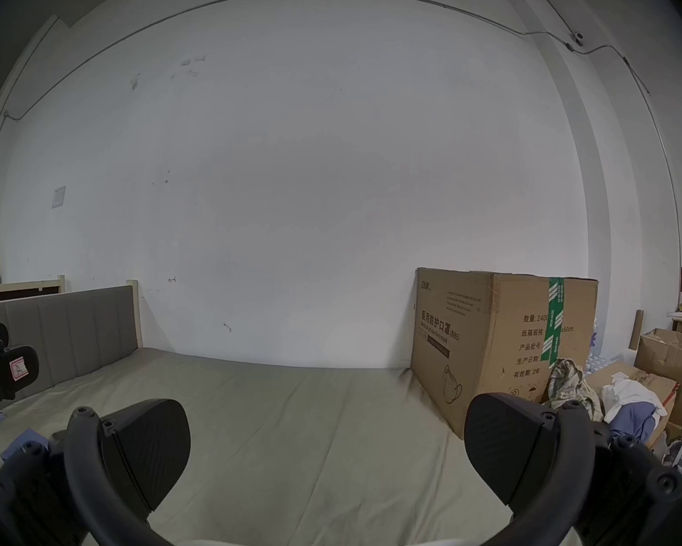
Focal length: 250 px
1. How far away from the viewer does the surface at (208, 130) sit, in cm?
109.2 cm
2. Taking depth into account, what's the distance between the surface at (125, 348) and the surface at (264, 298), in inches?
33.1 in
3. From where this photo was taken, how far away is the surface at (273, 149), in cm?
111.4 cm
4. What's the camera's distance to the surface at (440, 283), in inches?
35.6 in
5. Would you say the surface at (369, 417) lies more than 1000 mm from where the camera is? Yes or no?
no
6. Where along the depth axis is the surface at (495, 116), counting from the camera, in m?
1.142 m
